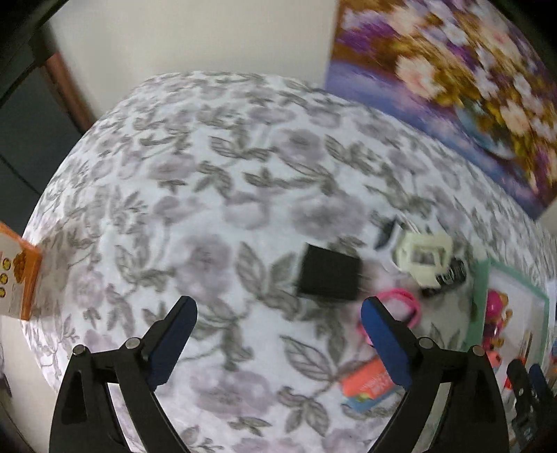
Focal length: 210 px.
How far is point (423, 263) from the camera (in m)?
0.159
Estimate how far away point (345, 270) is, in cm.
16.8
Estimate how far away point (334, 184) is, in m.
0.231
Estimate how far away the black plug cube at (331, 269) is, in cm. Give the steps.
Real size ≈ 4.0 cm
Edges: (325, 299), (336, 251)
Size in the image = √((336 − 325)² + (299 − 251)²) = 49 px
Distance from the camera = focal length × real size ÷ size in the image = 210 × 4.0 ÷ 49 = 17.1 cm
